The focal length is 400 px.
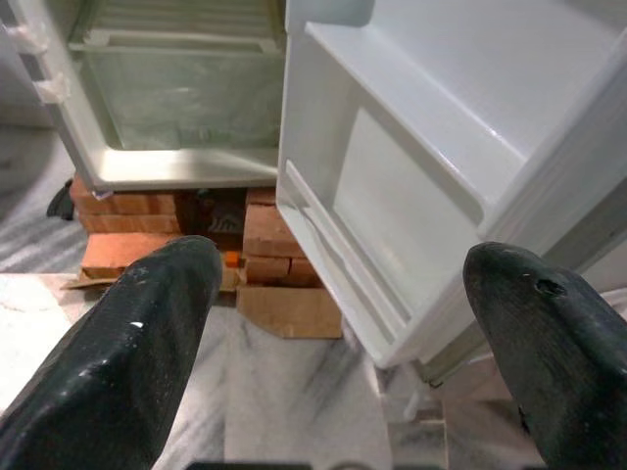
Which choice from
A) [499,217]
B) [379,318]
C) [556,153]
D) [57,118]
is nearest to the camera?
[556,153]

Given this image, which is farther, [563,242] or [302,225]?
[302,225]

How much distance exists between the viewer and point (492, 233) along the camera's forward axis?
298 millimetres

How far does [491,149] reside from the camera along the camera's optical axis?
32.2 centimetres

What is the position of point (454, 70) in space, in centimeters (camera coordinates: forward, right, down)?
(35.5, 12.0, -14.9)

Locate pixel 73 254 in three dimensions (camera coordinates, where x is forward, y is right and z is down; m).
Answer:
(0.895, -0.558, 0.040)

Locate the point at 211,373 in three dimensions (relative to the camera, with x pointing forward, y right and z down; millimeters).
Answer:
(790, -216, 273)

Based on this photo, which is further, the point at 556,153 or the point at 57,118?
the point at 57,118

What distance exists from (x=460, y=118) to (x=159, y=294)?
33.6cm

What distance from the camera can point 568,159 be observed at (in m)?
0.237

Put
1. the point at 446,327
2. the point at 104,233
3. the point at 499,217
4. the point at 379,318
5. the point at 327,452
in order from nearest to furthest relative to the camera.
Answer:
the point at 499,217
the point at 446,327
the point at 379,318
the point at 327,452
the point at 104,233

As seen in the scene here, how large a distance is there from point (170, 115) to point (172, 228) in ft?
0.827

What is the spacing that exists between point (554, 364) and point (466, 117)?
0.318 metres

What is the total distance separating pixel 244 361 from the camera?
813mm

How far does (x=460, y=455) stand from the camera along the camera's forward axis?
2.527 feet

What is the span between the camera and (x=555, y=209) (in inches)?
10.55

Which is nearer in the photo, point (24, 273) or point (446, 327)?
point (446, 327)

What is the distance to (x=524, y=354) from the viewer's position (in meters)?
0.077

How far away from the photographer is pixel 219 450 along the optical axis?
28.12 inches

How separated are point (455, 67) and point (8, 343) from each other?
2.996 feet

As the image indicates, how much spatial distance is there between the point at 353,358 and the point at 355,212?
38.0 centimetres

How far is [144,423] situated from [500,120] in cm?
33.7

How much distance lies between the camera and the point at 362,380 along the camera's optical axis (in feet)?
2.703
